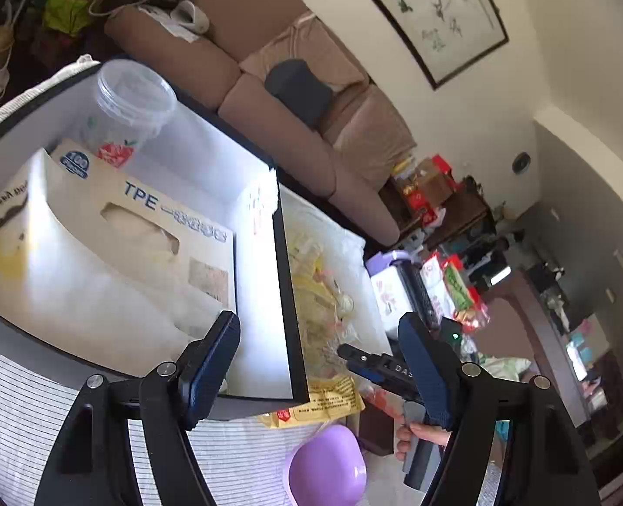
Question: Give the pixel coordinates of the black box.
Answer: (288, 304)

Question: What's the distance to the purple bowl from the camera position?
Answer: 9.9 inches

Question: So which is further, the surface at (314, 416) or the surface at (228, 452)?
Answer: The surface at (314, 416)

